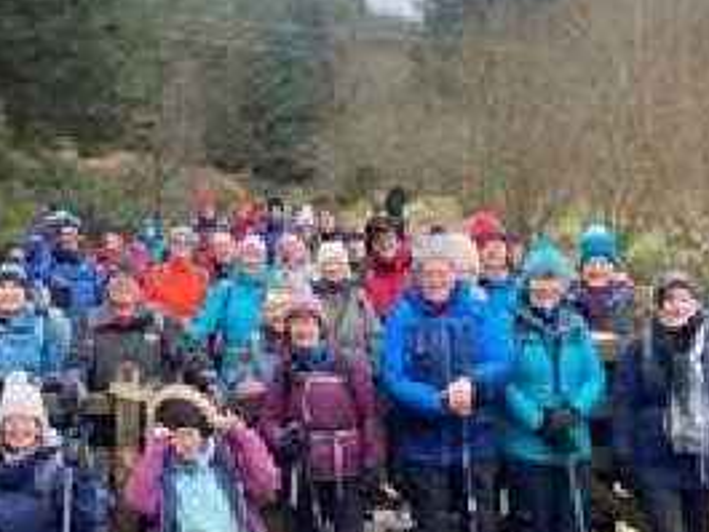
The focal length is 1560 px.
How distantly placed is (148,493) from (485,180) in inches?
792

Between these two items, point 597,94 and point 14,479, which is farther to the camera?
point 597,94

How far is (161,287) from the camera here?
12.5m

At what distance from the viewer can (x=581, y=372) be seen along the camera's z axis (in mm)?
7635

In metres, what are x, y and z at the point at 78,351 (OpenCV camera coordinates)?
(-1.79, 0.55, 10.04)

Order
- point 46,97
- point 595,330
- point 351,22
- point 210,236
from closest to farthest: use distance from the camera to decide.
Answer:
point 595,330
point 210,236
point 46,97
point 351,22

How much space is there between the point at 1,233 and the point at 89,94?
17.7ft

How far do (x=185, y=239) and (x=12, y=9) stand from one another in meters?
11.7

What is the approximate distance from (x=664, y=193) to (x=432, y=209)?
40.3 feet

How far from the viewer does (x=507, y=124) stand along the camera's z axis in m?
26.1

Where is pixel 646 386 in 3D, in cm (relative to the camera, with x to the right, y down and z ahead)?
(139, 58, 763)

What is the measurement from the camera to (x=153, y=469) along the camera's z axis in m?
6.98

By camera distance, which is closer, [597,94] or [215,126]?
[597,94]

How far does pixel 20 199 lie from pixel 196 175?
15.5 metres

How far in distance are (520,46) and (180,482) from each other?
22.4 meters

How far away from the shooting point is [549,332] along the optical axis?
763cm

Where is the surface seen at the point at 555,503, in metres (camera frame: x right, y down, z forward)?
(1.00, 1.19, 7.89)

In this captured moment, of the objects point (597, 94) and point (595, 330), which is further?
point (597, 94)

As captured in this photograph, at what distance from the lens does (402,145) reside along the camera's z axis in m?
35.8

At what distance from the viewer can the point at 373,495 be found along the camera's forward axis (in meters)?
7.87

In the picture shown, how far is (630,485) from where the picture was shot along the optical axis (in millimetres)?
7867

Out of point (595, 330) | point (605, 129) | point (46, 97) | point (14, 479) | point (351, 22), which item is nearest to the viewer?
point (14, 479)

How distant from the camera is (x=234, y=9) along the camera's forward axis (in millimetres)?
51571
